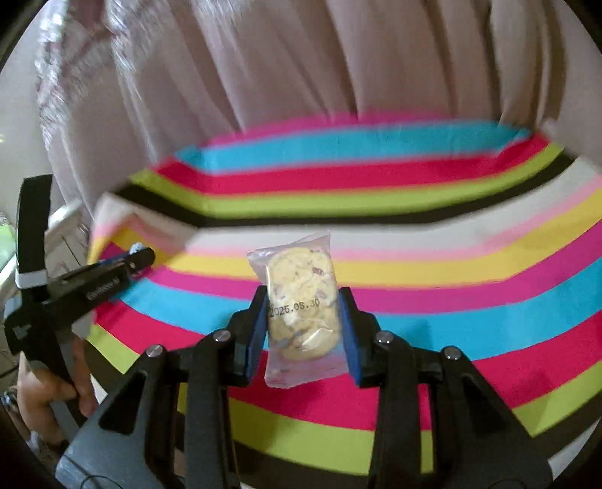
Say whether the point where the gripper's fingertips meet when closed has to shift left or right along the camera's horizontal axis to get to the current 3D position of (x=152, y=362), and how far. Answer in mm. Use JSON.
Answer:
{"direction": "left", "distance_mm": 55}

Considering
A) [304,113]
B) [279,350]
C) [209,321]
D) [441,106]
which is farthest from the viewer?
[304,113]

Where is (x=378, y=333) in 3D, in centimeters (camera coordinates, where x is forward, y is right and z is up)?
(7.9, 2.8, -3.7)

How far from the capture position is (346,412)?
0.502 ft

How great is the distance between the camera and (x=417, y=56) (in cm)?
27.6

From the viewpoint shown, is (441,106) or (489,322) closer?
(489,322)

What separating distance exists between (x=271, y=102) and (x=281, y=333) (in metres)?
0.470

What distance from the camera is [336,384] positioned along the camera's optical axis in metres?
0.178

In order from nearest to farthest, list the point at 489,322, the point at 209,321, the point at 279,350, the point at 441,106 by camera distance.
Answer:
the point at 279,350 < the point at 489,322 < the point at 209,321 < the point at 441,106

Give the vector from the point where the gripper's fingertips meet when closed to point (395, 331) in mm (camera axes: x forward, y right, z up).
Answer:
(80, 92, -62)

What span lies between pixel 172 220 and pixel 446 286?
0.502 metres

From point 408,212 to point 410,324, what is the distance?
21.7 cm

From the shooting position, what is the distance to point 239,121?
0.494 meters

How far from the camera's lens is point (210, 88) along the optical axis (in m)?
0.435

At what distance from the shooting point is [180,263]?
0.385 m

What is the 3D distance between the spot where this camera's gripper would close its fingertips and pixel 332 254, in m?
0.208

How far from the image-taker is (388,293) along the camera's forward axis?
0.253 meters

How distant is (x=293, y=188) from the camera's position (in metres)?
0.470

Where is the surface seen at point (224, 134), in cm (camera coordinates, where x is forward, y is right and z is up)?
(52.0, -20.3, 25.6)

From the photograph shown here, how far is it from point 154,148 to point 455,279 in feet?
2.320

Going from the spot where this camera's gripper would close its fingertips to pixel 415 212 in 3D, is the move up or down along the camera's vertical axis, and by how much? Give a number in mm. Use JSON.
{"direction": "up", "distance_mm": 76}

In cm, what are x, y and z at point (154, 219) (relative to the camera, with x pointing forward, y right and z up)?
(39.9, -30.4, 3.3)

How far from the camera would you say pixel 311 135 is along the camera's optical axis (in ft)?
1.472

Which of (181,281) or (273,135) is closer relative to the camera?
(181,281)

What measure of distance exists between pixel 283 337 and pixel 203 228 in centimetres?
43.7

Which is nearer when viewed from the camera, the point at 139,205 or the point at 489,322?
the point at 489,322

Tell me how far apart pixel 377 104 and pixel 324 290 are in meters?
0.417
